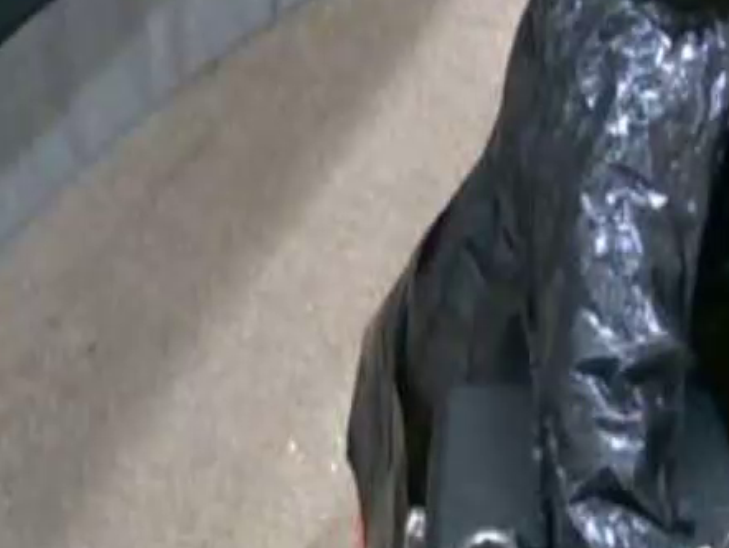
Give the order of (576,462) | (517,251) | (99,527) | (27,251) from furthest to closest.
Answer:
(27,251)
(99,527)
(517,251)
(576,462)

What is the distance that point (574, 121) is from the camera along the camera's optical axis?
0.11m

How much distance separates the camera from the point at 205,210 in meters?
0.60

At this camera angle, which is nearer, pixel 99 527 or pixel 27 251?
pixel 99 527

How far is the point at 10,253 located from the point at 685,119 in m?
0.53

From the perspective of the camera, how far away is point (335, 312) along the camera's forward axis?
561mm

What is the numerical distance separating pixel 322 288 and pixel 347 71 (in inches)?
6.94

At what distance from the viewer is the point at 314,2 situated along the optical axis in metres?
0.72

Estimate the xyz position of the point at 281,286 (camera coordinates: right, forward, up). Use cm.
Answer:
(-5.4, 57.0, -0.7)

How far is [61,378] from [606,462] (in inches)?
18.91

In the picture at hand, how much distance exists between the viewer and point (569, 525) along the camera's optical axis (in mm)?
91

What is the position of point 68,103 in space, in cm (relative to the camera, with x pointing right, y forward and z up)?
(-18.8, 56.5, 8.2)

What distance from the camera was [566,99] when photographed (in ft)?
0.38

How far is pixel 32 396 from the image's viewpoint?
515 mm

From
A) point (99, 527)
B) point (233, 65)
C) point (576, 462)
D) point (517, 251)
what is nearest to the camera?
point (576, 462)

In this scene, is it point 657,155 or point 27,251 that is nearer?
point 657,155

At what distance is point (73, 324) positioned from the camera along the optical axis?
1.779 feet

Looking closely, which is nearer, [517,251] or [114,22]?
[517,251]

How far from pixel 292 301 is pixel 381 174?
11.5 cm

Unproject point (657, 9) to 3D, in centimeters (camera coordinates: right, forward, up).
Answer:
(4.3, 11.5, 2.9)

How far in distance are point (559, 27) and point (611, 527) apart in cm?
5.8

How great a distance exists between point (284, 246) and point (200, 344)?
83 mm

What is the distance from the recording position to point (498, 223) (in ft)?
0.46
